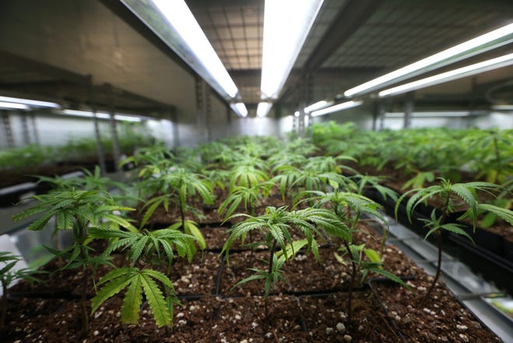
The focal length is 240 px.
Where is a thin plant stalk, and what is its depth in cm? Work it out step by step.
Location: (350, 282)
Opposite edges: (348, 243), (348, 327)
Size in pixels = 327 - 243 = 84 px
Physical size ~ 9.3 cm
Distance from the camera = focal length * physical size / size in pixels = 240 * 9.3 / 84 = 26.6 cm
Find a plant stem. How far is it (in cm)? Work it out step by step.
Location: (85, 276)
Opposite edges: (78, 218), (85, 335)
Size in pixels = sqrt((85 - 78)**2 + (335 - 218)**2) = 117 px
Physical size ~ 12.9 cm
Distance from the camera = focal length * physical size / size in pixels = 240 * 12.9 / 117 = 26.5 cm
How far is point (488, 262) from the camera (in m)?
0.386
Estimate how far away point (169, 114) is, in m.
1.912
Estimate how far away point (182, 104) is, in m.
1.888
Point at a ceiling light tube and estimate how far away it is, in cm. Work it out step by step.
Location: (430, 114)
Opposite edges: (385, 115), (469, 113)
Size in pixels = sqrt((469 - 385)**2 + (115 - 113)**2) = 84 px
Physical size ~ 79.3 cm
Distance from the camera = focal length * physical size / size in pixels = 240 * 79.3 / 84 = 226.6 cm
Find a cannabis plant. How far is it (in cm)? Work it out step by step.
Location: (78, 222)
Opposite edges: (70, 190), (85, 333)
Size in pixels = sqrt((85 - 70)**2 + (333 - 190)**2) = 144 px
Physical size ~ 15.6 cm
Distance from the camera = focal length * physical size / size in pixels = 240 * 15.6 / 144 = 26.0 cm
